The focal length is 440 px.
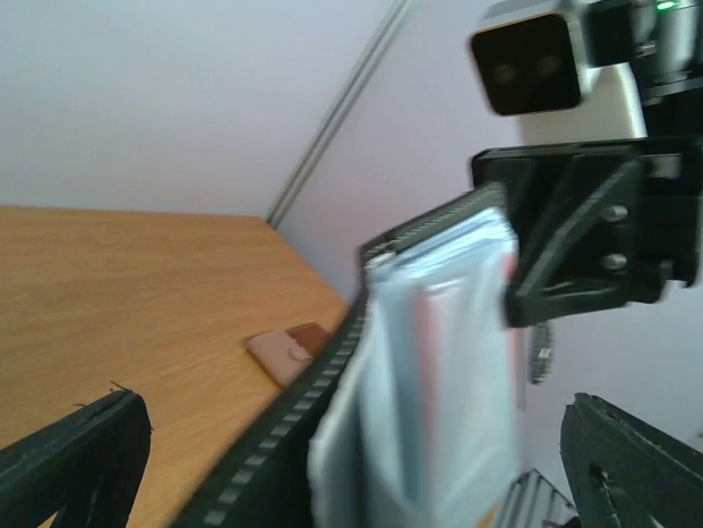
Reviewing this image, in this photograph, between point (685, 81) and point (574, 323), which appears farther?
point (574, 323)

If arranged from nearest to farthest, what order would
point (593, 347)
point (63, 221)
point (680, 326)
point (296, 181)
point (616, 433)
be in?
point (616, 433) → point (63, 221) → point (680, 326) → point (593, 347) → point (296, 181)

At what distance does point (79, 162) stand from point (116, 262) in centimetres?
14.6

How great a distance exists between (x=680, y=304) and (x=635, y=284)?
616mm

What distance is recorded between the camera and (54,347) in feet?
1.464

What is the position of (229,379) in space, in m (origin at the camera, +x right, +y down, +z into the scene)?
(-0.151, 0.142, 0.549)

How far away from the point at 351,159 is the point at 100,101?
47.9 centimetres

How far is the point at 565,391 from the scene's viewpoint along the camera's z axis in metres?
0.751

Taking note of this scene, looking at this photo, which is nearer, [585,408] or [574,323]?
[585,408]

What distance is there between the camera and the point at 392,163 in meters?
0.877

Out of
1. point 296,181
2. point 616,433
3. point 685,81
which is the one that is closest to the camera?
point 616,433

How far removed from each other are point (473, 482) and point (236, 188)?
0.817 metres

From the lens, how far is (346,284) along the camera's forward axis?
0.940 m

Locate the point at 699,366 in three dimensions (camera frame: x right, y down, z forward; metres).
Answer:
(0.524, 0.154, 0.662)

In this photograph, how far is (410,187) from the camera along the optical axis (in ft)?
2.828

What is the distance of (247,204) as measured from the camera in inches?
36.42

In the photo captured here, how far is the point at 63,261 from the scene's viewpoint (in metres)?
0.545

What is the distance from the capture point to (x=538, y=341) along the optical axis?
0.550 feet

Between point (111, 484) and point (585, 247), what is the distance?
0.586 ft

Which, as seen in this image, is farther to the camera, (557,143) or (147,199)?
(147,199)

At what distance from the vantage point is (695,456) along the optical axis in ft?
0.216

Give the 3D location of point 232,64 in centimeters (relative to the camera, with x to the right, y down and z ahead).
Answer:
(-18.1, -30.5, 67.0)
